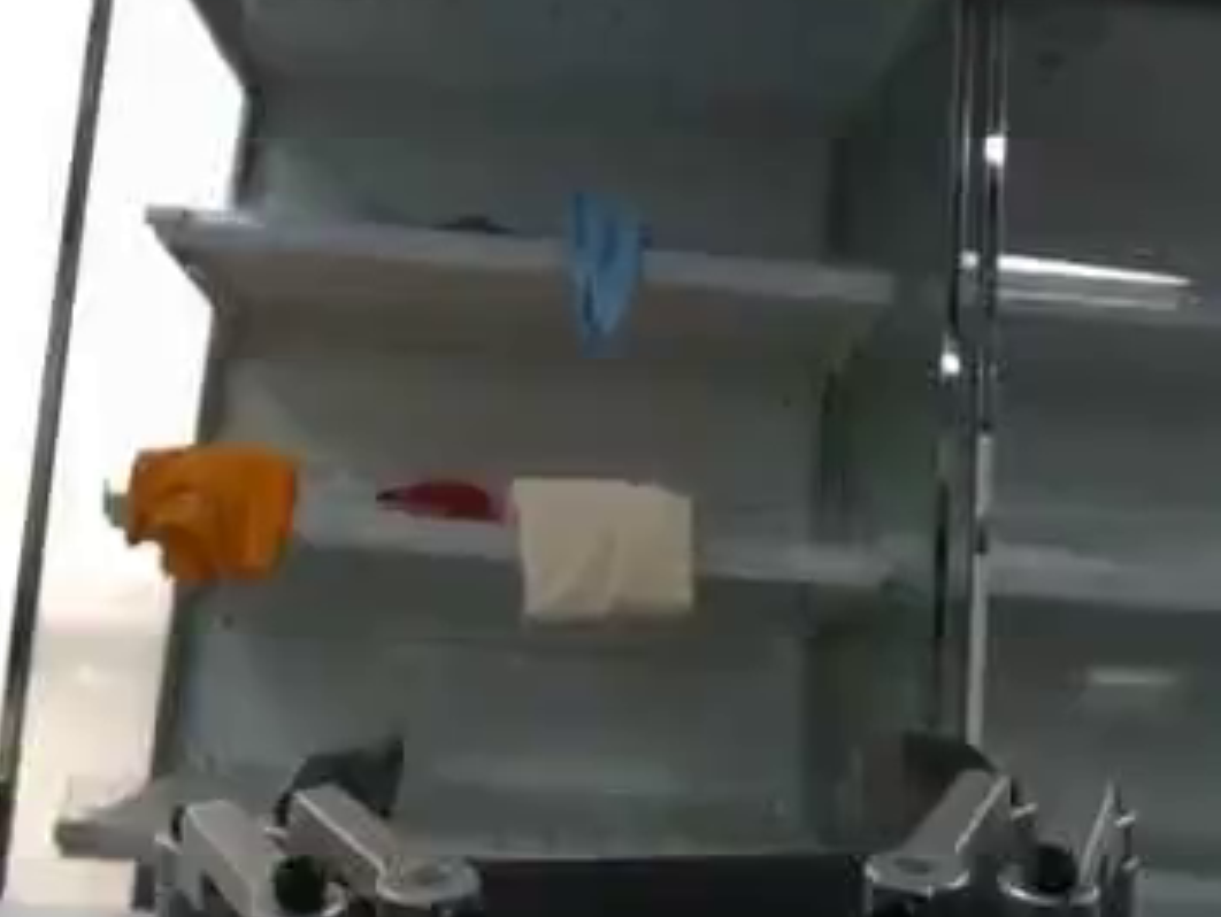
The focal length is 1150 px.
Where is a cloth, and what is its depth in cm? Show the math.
Position in the image: (608, 532)
Edge pixels: (519, 549), (691, 549)
Span in the image = 691 − 519 = 172 px
Actual span ≈ 19.2 cm
Distance = focal length × actual span ÷ span in the image = 1150 × 19.2 ÷ 172 = 128.4 cm
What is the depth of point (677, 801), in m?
1.582
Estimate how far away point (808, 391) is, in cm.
169.3
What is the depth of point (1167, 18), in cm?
134.8
